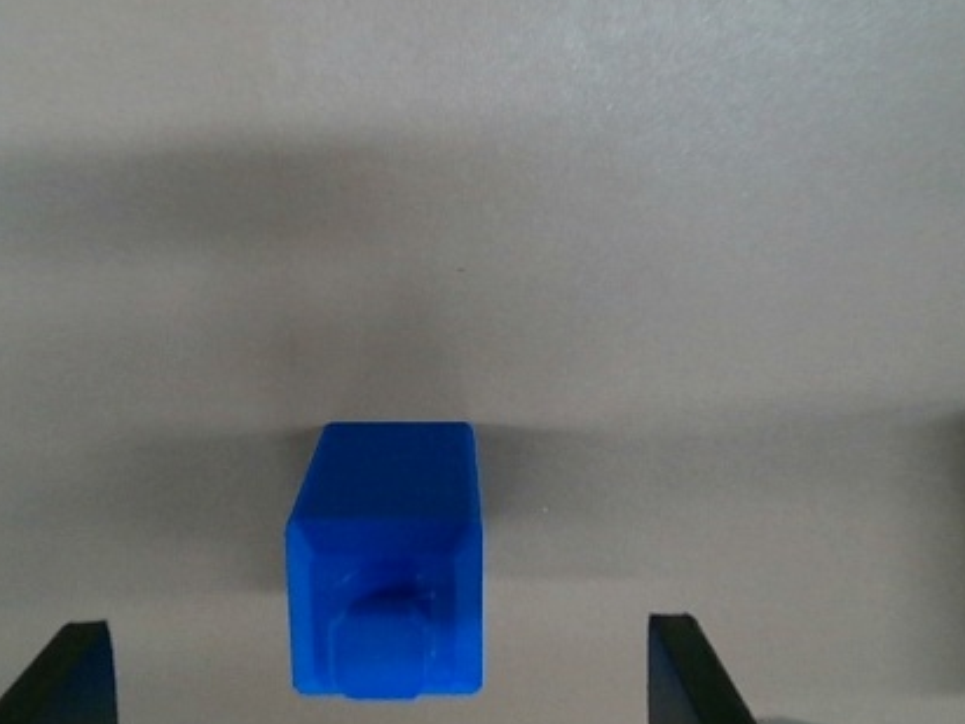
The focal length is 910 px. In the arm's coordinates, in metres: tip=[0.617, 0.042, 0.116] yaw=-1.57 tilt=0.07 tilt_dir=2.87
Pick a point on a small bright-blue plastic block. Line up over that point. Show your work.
Small bright-blue plastic block: pixel (385, 521)
Going straight down, the gripper lands at: (423, 399)
Error right in the image ≈ -0.006 m
Error up in the image ≈ -0.008 m
Image right, in the arm's axes = (cos(yaw), sin(yaw)) = (cos(-1.57), sin(-1.57)) = (0.001, -1.000)
Image up, in the arm's axes = (-sin(yaw), cos(yaw)) = (1.000, 0.001)
Move = error right × image right + error up × image up = -0.006 × (0.001, -1.000) + (-0.008) × (1.000, 0.001) = (-0.008, 0.006) m
New position = tip + move = (0.617, 0.042) + (-0.008, 0.006) = (0.609, 0.048) m
Distance to move = √((-0.008)² + 0.006²) = 0.010 m
Lined up before moving (within 0.02 m)? 0.010 < 0.02, so yes
